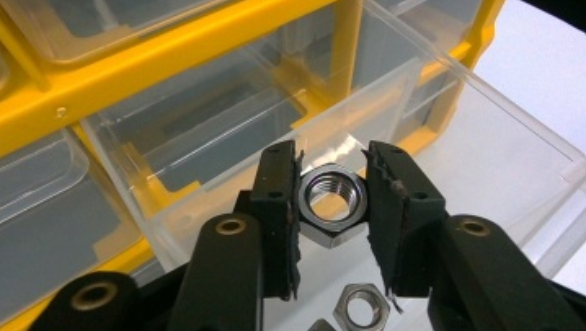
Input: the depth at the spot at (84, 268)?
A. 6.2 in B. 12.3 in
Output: A
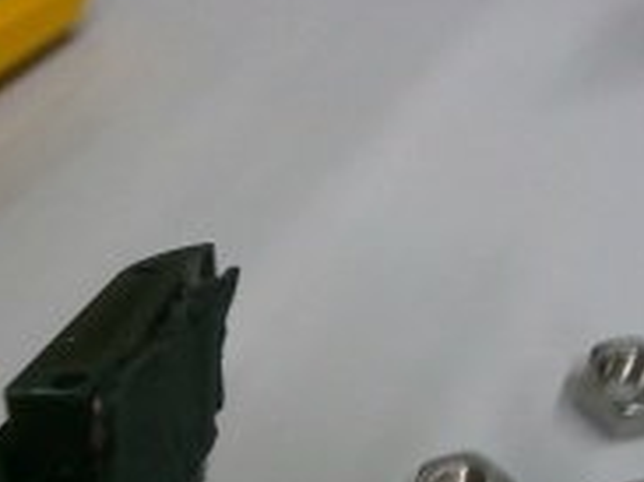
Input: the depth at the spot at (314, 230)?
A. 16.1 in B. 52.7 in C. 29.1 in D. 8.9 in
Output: D
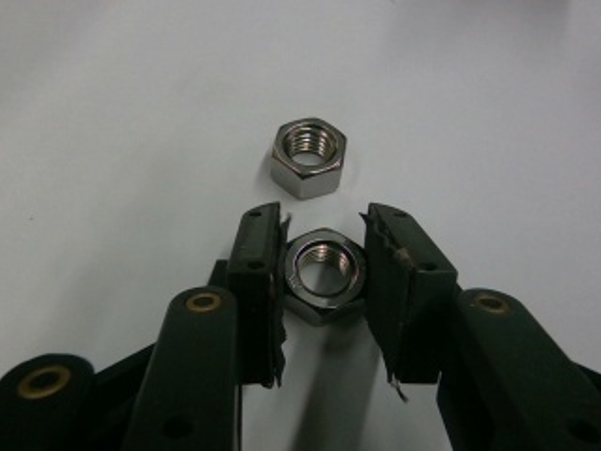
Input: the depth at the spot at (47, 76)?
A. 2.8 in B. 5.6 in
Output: B
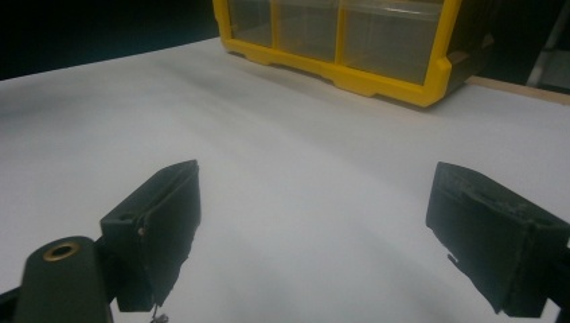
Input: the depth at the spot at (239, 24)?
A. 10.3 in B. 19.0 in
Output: B
